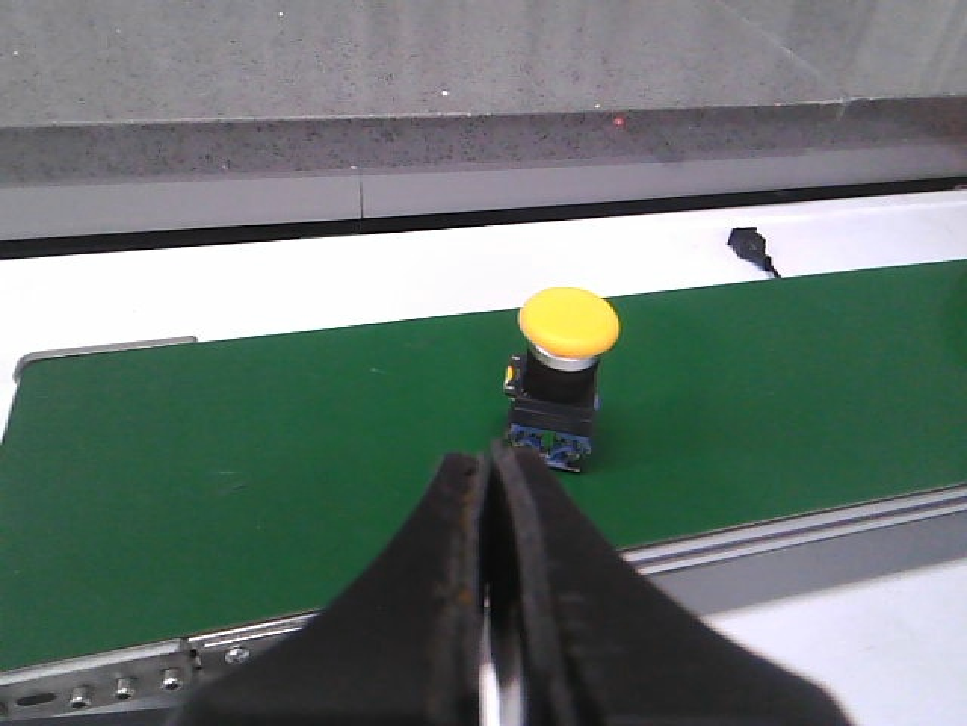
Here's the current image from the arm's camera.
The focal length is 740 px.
Figure out whether the yellow button at (570,321) lies left or right of the hand. right
